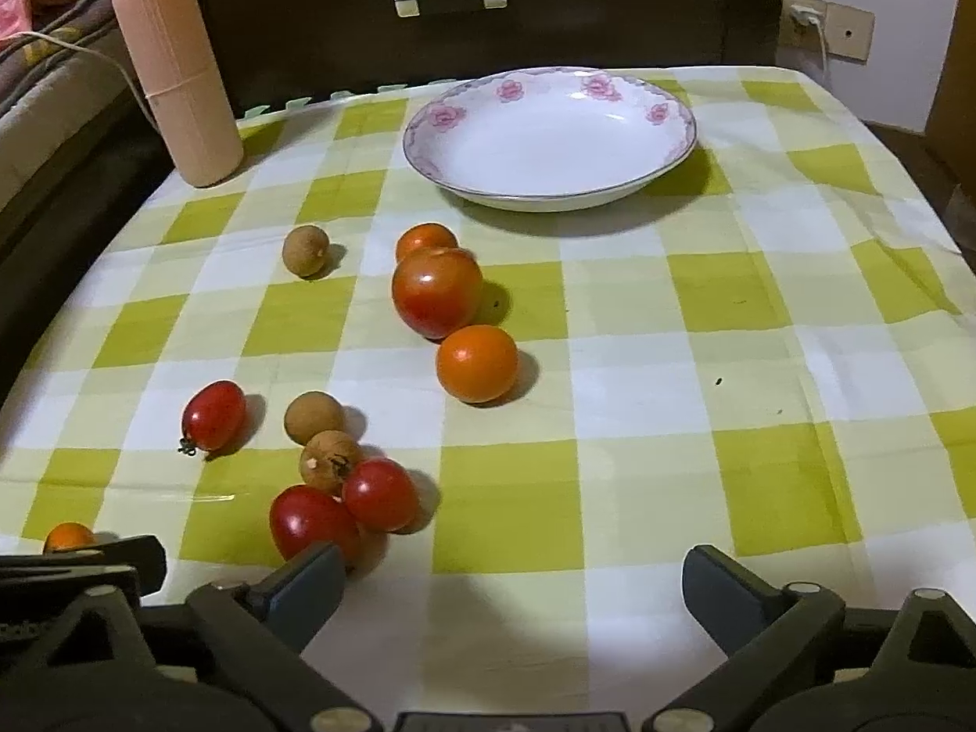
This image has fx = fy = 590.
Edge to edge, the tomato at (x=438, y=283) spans 4.0 cm.
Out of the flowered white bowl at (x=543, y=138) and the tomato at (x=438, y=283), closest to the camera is the tomato.
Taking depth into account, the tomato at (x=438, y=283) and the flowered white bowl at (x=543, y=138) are 18.2 cm apart.
